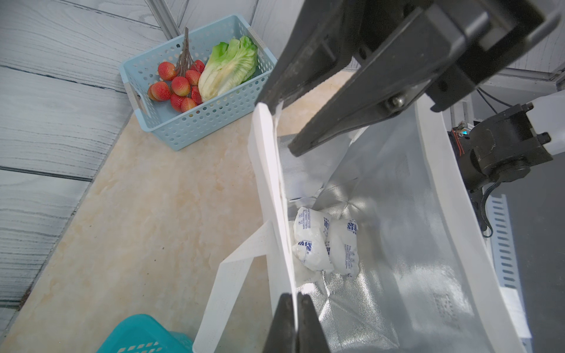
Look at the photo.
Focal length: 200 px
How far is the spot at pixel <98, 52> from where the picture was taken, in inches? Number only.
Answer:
16.2
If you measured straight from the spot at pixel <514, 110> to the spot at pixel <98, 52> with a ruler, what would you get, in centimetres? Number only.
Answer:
74.4
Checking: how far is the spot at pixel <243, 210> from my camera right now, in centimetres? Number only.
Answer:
38.4
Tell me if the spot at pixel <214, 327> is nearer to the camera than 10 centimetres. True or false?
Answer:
false
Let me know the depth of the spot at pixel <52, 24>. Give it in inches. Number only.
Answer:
13.8
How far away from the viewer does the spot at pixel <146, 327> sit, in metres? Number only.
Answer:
0.230
